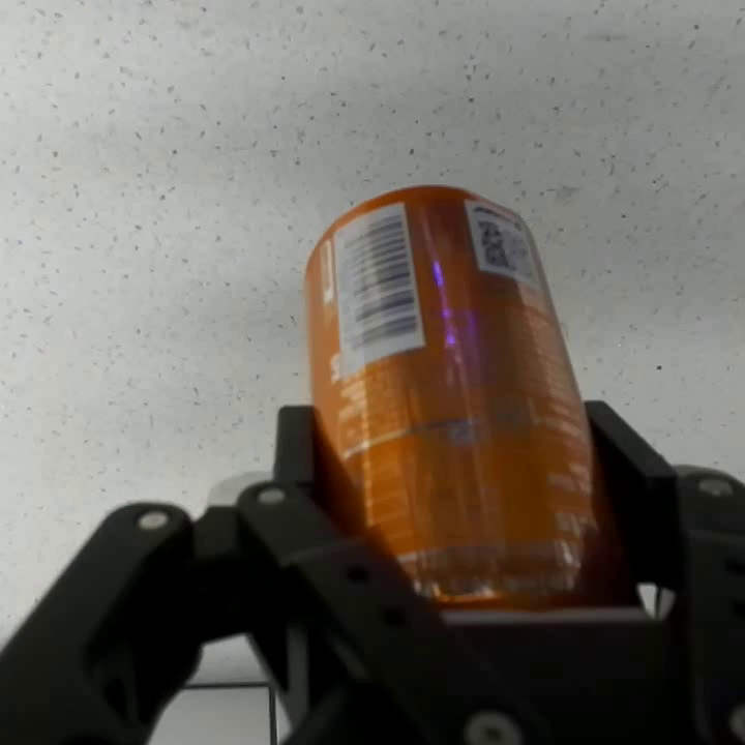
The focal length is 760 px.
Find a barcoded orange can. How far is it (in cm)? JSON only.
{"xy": [460, 477], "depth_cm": 12.5}
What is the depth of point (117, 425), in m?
0.433
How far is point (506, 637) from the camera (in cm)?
9.3
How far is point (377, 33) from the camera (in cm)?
32.6
